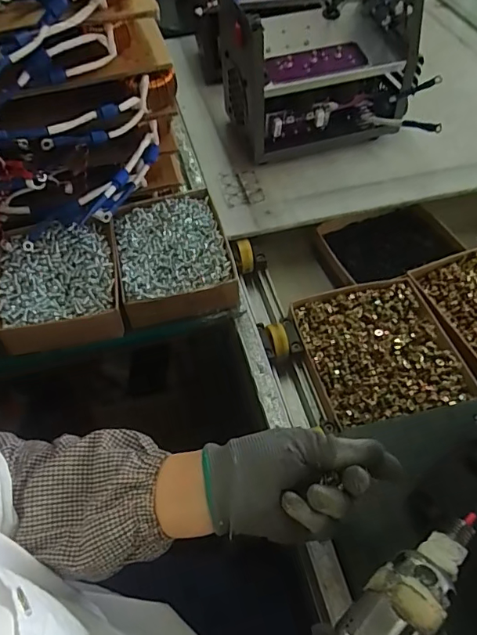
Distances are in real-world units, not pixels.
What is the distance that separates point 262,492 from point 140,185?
431 millimetres

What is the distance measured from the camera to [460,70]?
87.1cm

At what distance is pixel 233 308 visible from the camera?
0.560 metres

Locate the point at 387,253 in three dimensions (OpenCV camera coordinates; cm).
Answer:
(20.3, -8.6, 67.5)

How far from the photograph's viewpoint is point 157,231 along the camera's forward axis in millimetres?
597

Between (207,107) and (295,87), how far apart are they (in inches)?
9.23

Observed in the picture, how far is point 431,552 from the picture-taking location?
0.955 ft

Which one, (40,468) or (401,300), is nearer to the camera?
(40,468)

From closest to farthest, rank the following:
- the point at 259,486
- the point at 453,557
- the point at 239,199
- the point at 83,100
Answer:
the point at 453,557
the point at 259,486
the point at 83,100
the point at 239,199

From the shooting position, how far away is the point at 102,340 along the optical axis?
21.32 inches

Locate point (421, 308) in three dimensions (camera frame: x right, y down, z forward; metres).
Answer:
(0.222, -0.009, 0.598)

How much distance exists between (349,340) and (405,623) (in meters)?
0.336

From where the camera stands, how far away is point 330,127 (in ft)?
2.478

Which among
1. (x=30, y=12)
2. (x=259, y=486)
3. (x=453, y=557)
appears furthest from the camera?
(x=30, y=12)

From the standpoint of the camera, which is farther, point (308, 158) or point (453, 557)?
point (308, 158)

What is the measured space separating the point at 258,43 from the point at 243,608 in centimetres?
64.2

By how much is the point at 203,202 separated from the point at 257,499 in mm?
408

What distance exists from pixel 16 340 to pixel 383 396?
0.406 meters

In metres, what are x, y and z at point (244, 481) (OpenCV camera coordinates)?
(0.004, 0.117, 0.331)

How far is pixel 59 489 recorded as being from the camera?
1.142 feet

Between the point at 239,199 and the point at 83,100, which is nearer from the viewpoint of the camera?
the point at 83,100

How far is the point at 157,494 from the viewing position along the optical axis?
1.119 feet

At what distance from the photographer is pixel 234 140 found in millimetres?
775
